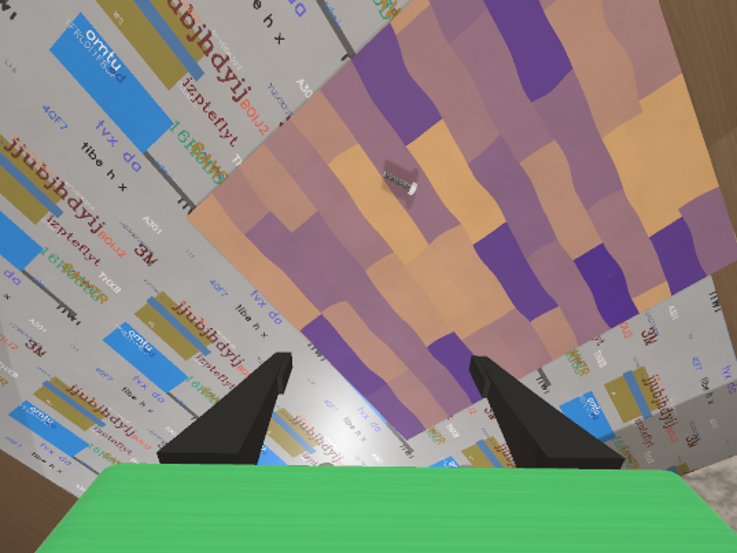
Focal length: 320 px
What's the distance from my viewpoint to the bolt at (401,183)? The bolt at (401,183) has a depth from the camera of 290 millimeters.
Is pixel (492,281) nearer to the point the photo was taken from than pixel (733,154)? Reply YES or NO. YES
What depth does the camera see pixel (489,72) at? The camera sees pixel (489,72) at a depth of 268 millimeters.
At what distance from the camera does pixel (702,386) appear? The camera is separated from pixel (702,386) by 374 millimeters.
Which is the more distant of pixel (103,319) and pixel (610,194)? Ranking pixel (103,319) and pixel (610,194) by depth, the farther comes out as pixel (103,319).
